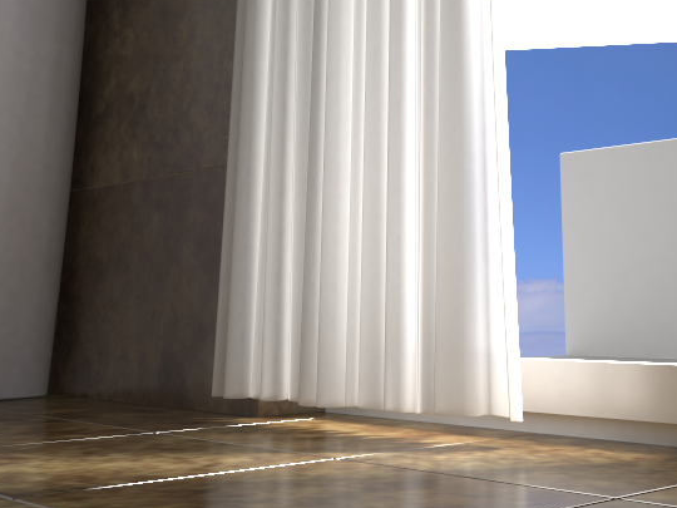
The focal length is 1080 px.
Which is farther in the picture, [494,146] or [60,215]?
[60,215]

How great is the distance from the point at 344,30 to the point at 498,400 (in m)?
0.51

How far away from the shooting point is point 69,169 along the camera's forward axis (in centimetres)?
193

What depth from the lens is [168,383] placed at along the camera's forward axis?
5.69 ft

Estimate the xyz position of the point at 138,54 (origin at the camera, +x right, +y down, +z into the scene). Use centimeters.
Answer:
(-35, -34, 187)

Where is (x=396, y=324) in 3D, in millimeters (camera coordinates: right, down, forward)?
(69, 79, 1293)

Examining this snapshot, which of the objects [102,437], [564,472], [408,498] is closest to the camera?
[408,498]

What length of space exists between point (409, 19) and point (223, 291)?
0.47 m

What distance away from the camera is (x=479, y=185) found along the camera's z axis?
124 centimetres

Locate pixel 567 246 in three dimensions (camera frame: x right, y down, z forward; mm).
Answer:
(915, -31, 4343)

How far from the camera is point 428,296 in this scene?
1254 mm

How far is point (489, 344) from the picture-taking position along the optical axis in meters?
1.23

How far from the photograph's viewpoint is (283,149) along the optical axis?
57.5 inches

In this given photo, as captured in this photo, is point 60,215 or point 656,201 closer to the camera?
point 60,215

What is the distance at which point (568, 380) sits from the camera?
128 cm

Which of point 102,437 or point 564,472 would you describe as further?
point 102,437

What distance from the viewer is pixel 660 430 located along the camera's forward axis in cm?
121

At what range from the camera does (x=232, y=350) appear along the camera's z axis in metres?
1.50

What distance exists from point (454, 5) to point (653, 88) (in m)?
14.7

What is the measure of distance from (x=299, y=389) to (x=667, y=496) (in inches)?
23.8

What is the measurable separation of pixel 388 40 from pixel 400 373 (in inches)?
15.9

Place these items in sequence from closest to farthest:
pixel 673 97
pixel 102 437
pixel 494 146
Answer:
pixel 494 146, pixel 102 437, pixel 673 97

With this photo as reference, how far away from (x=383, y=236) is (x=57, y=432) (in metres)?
0.46
